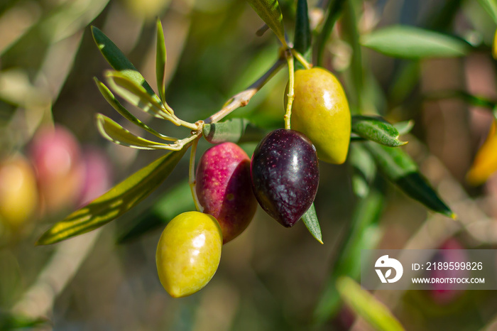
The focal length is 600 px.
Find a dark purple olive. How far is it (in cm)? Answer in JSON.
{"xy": [285, 175], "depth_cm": 12.8}
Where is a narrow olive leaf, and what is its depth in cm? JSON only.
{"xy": [114, 200], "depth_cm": 15.1}
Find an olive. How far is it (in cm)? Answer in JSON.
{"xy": [226, 188], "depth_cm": 13.9}
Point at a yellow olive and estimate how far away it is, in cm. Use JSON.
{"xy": [322, 113], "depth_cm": 13.5}
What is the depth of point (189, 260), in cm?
12.8
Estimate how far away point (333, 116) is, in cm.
13.6
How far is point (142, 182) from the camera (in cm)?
15.1
